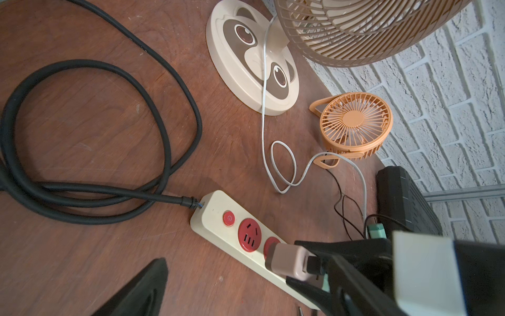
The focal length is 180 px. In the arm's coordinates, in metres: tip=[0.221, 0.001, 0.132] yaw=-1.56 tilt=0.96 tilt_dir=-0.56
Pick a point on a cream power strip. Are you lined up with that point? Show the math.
Cream power strip: at (223, 223)
Where the gripper would land if lowered vertically: (177, 241)
Gap right in the image ≈ 0.035 m
Gap up in the image ≈ 0.018 m
Image right, in the arm's axes = (cos(yaw), sin(yaw)) = (cos(-1.56), sin(-1.56)) = (0.011, -1.000)
Image up, in the arm's axes = (-sin(yaw), cos(yaw)) = (1.000, 0.011)
Move = gap right * image right + gap up * image up = 0.035 * (0.011, -1.000) + 0.018 * (1.000, 0.011) = (0.018, -0.035) m
Target = tip + move = (0.221, 0.001) + (0.018, -0.035) = (0.239, -0.034) m
Distance to move = sqrt(0.018^2 + (-0.035)^2) = 0.039 m
Lined up (within 0.02 m)? 0.039 >= 0.02, so no
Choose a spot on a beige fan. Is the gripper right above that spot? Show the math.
Beige fan: at (356, 116)
Where the gripper would land if lowered vertically: (177, 241)
Gap right in the image ≈ 0.302 m
Gap up in the image ≈ 0.206 m
Image right, in the arm's axes = (cos(yaw), sin(yaw)) = (cos(-1.56), sin(-1.56)) = (0.011, -1.000)
Image up, in the arm's axes = (-sin(yaw), cos(yaw)) = (1.000, 0.011)
Move = gap right * image right + gap up * image up = 0.302 * (0.011, -1.000) + 0.206 * (1.000, 0.011) = (0.209, -0.300) m
Target = tip + move = (0.221, 0.001) + (0.209, -0.300) = (0.430, -0.299) m
Distance to move = sqrt(0.209^2 + (-0.300)^2) = 0.366 m
Lined up (within 0.02 m)? 0.366 >= 0.02, so no
